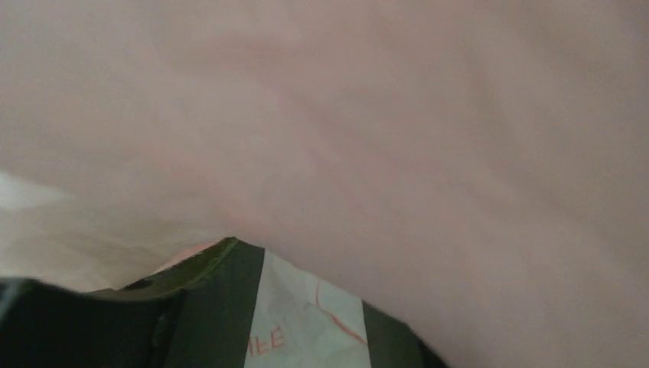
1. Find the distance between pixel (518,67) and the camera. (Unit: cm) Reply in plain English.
Estimated at 29.3 centimetres.
